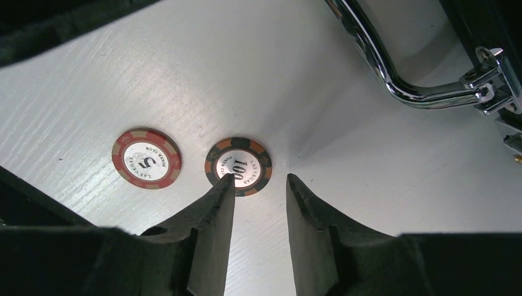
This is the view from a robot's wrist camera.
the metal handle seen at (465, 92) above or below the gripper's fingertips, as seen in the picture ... above
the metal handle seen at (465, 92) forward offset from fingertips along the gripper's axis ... 0.6 cm
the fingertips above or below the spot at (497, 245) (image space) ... above
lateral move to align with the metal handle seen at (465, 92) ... 8.6 cm to the right
